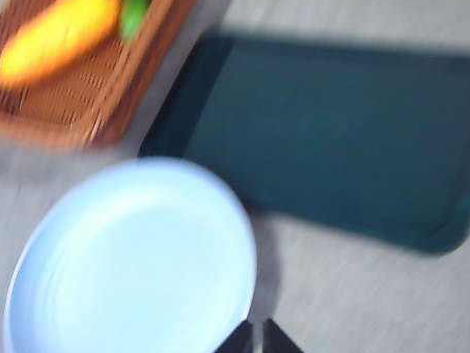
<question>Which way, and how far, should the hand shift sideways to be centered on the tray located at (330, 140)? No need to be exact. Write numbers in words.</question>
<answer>Right: six centimetres</answer>
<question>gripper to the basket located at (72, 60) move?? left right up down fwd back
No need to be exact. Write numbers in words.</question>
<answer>Left: nineteen centimetres, up: five centimetres and forward: forty-one centimetres</answer>
